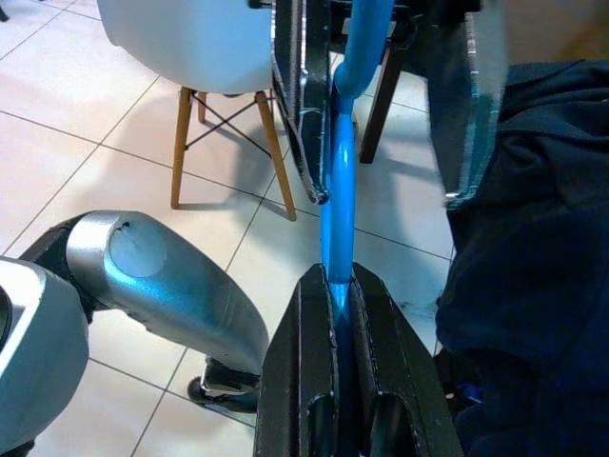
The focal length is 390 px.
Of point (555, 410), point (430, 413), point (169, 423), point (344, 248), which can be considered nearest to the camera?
point (430, 413)

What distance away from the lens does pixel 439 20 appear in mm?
112

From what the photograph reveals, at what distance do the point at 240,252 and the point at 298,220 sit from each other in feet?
0.580

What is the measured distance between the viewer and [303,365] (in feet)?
0.224

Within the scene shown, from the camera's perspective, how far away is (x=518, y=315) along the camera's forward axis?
9.20 inches

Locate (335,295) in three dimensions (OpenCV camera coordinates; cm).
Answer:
(0.7, 1.6, 8.8)

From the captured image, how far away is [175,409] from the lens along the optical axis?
0.825 m

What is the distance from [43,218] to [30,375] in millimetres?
952

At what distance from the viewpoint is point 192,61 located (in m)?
0.699

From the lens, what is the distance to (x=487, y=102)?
0.094 metres

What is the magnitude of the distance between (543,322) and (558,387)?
3.4 cm

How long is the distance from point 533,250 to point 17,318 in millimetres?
318

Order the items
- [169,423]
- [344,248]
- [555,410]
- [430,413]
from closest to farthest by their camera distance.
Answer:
[430,413] → [344,248] → [555,410] → [169,423]

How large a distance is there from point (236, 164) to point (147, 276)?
817mm

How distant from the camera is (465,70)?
97 millimetres

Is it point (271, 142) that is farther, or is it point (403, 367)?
point (271, 142)

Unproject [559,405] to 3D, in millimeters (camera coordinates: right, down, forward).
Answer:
(137, 98, 207)

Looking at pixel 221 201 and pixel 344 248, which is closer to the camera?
pixel 344 248

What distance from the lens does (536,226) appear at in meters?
0.230

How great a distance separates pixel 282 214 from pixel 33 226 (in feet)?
2.149

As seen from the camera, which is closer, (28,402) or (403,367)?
(403,367)

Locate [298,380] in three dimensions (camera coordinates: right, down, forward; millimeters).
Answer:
(-1, 28, 68)

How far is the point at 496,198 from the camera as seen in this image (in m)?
0.295
